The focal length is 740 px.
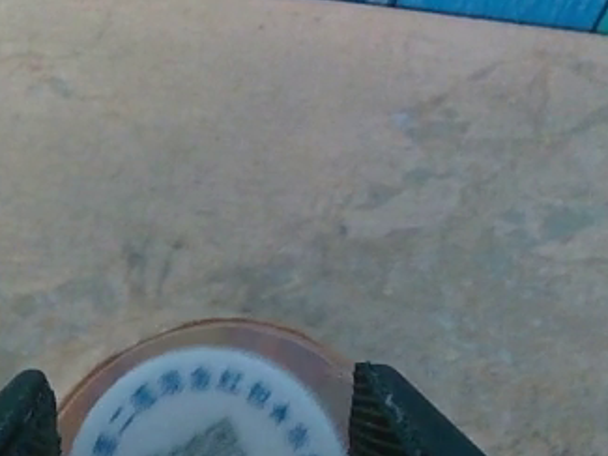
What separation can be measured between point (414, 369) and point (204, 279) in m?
0.082

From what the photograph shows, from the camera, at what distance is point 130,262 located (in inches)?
11.09

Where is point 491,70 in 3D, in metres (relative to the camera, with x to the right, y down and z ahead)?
(0.082, -0.071, 0.335)

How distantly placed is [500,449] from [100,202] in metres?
0.171

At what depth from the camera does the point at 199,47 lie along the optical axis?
13.05 inches

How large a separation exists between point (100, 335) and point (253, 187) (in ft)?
0.278

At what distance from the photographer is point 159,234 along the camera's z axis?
0.943ft

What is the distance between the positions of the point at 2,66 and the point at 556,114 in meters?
0.247

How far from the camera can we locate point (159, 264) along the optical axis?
0.282m

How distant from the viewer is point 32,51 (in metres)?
0.325

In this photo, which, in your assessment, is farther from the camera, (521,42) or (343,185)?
(521,42)

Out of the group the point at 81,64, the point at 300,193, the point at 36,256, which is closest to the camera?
the point at 36,256

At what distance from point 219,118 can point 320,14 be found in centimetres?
7.6

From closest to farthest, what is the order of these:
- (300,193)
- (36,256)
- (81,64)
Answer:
(36,256) < (300,193) < (81,64)

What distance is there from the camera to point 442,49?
339 mm

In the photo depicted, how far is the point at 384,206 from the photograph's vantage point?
300mm

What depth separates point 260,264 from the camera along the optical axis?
286mm

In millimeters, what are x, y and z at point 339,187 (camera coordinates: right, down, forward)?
(14, -17, 303)

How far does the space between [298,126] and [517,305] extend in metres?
0.111

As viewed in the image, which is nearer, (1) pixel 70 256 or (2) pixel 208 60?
(1) pixel 70 256

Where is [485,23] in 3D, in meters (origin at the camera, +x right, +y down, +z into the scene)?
(0.083, -0.095, 0.347)

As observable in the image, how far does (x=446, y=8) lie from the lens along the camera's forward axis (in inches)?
14.57
